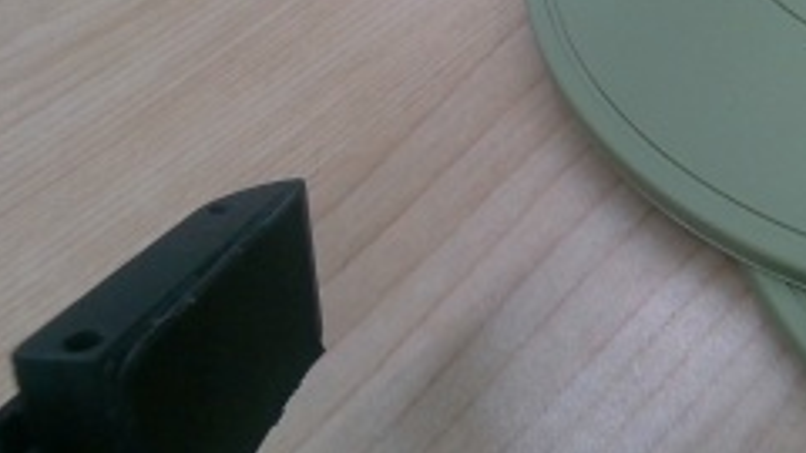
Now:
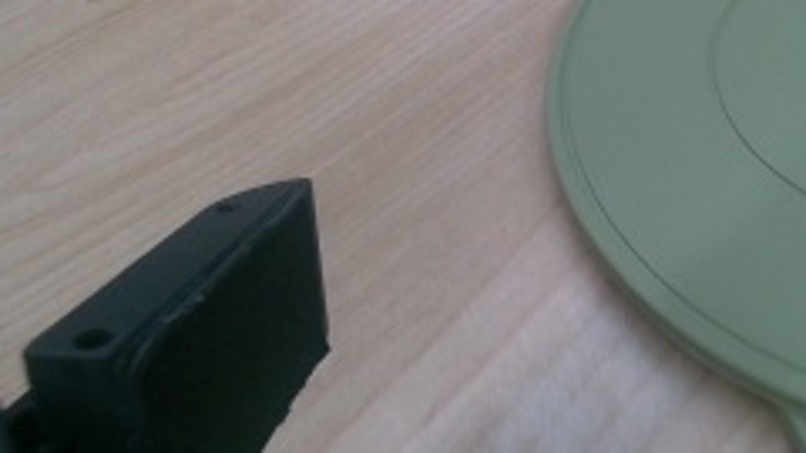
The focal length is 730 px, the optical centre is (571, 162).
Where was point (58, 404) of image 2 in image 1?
on the gripper
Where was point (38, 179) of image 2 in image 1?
out of view
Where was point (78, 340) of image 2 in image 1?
on the gripper
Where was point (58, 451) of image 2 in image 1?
on the gripper
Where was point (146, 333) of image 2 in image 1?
on the gripper
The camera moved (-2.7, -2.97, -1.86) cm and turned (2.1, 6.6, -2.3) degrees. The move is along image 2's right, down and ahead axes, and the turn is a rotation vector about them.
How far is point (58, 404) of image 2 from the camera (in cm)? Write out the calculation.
Match in image 1: it moves with the camera, so can't triangulate
Depth by eye ≈ 5.7 cm
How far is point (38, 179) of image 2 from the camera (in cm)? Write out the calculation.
Match in image 1: out of view, so can't triangulate
Depth by eye ≈ 17.4 cm
